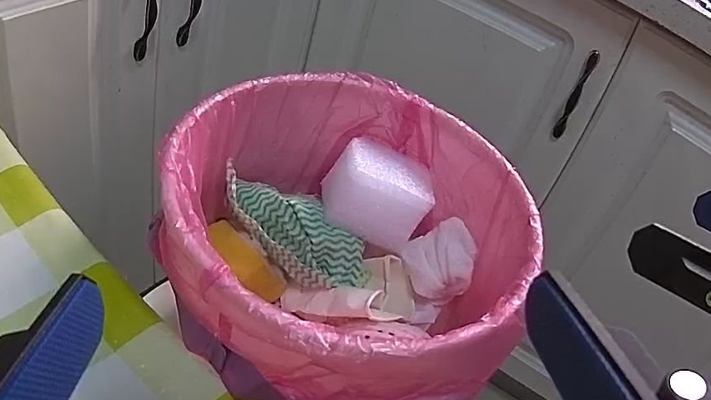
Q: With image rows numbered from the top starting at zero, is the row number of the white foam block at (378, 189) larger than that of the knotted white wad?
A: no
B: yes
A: A
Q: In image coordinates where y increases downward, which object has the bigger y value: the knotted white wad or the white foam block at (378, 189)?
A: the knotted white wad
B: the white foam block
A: A
